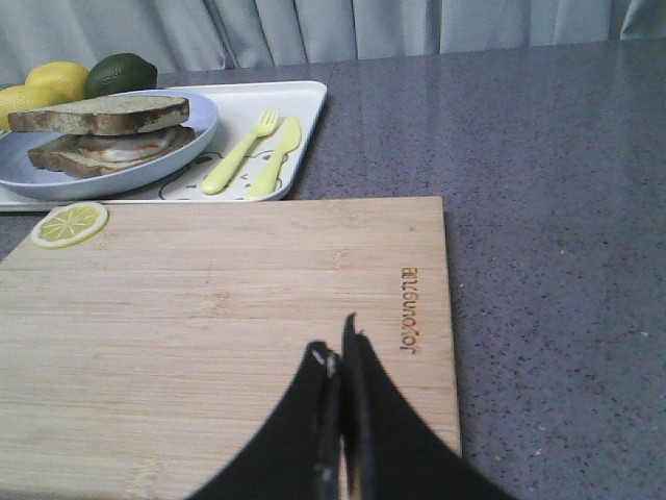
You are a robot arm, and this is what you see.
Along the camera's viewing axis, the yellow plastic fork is 18 inches out.
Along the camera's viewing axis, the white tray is 24 inches out.
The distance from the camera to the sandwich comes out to 18 inches.
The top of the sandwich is 3 inches above the work surface.
